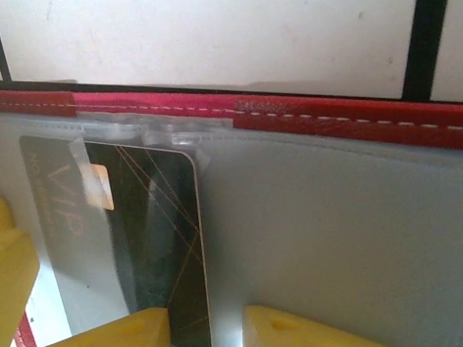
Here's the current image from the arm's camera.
the dark credit card at (135,228) left/right from fingers: 1.7 cm left
Vertical direction from the gripper axis to the dark credit card at (135,228) in wrist view: up
tool tip to the dark credit card at (135,228) along axis: 1.1 cm
